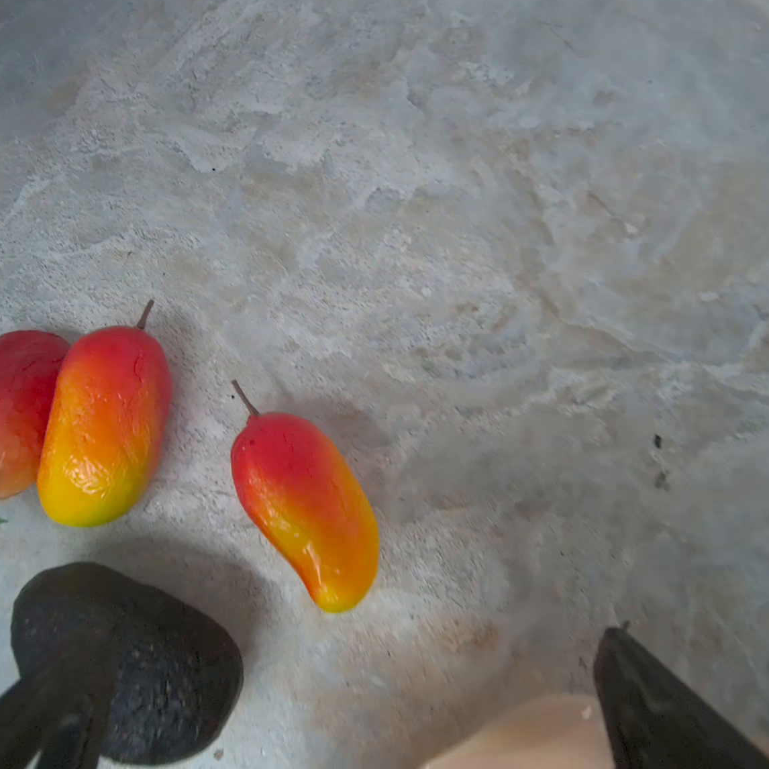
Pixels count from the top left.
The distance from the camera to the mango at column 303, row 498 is 18.0 centimeters.
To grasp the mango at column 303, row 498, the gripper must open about 4.3 centimeters.
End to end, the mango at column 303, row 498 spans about 8.0 centimeters.
